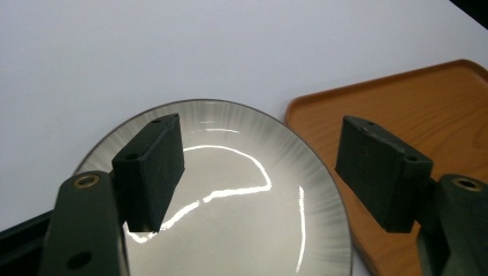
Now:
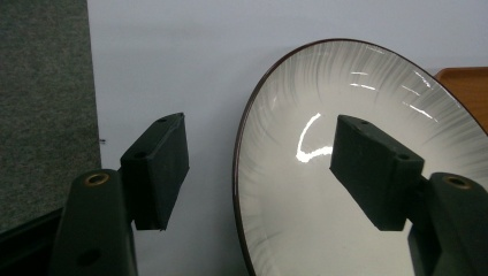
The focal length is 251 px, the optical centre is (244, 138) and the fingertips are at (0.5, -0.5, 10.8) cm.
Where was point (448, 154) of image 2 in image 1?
[292, 171]
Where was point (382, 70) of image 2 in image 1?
[222, 115]
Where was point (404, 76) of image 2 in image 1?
[242, 116]
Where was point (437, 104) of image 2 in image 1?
[274, 131]
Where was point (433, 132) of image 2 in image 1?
[278, 155]
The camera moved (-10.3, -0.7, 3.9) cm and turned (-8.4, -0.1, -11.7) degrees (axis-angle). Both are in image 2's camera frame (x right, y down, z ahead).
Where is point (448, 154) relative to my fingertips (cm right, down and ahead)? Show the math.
Same point in image 1: (292, 171)
Lens distortion: small
With the camera's turn undone = (292, 171) rotated by (8.4, 0.1, 11.7) degrees = (288, 143)
Disparity in x = 288 - 448 = -160 px
Pixels from centre = 288 - 244 = 44 px
Depth = (focal length · move right - pixels from centre · move ahead) / disparity = (251 · (-10.3) - 44 · 3.9) / (-160) = (-2585.3 - 171.6) / (-160) = -2756.9 / (-160) = 17.2 cm
Right of the camera ≈ 14.2 cm
Down from the camera ≈ 1.1 cm
From the fingertips = (right, down, depth) - fingertips = (14.2, 1.1, 17.2) - (0.5, -0.5, 10.8) = (13.7, 1.6, 6.4) cm
Between the fingers? no
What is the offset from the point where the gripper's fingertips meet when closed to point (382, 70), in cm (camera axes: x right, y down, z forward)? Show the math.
Same point in image 1: (222, 115)
Lens distortion: small
With the camera's turn undone = (222, 115) rotated by (8.4, 0.1, 11.7) degrees = (231, 73)
Disparity in x = 231 - 382 = -151 px
Pixels from centre = 231 - 244 = -13 px
Depth = (focal length · move right - pixels from centre · move ahead) / disparity = (251 · (-10.3) - (-13) · 3.9) / (-151) = (-2585.3 - (-50.7)) / (-151) = -2534.6 / (-151) = 16.8 cm
Right of the camera ≈ 9.4 cm
Down from the camera ≈ -4.6 cm
From the fingertips = (right, down, depth) - fingertips = (9.4, -4.6, 16.8) - (0.5, -0.5, 10.8) = (8.9, -4.1, 6.0) cm
Between the fingers? no
